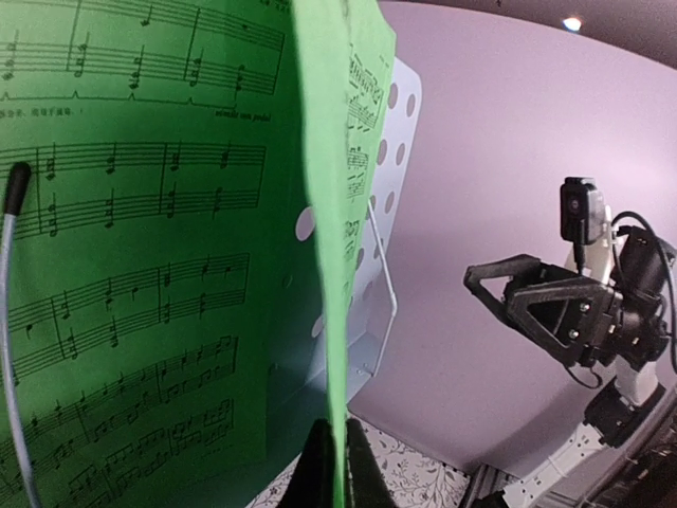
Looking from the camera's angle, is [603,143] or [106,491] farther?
[603,143]

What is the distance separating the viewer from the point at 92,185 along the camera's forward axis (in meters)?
0.084

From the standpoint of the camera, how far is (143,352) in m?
0.119

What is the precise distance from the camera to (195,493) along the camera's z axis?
0.168m

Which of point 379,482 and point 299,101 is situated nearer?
point 379,482

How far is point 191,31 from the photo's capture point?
86mm

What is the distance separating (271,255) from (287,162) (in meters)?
0.042

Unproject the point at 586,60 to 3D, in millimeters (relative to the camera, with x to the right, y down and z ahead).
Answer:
(454, -340, 481)

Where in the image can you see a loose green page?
(341, 212)

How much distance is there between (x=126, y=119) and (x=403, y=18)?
73.8 cm

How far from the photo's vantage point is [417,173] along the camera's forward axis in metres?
0.695

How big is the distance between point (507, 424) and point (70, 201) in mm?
851

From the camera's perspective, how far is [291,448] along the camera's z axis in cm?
22.3

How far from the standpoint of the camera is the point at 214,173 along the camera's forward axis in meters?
0.115

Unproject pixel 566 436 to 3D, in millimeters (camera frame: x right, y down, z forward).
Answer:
(509, 412, 608)

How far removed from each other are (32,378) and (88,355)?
2.2 cm

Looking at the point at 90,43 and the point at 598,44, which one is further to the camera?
the point at 598,44

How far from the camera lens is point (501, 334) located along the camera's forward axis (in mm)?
659
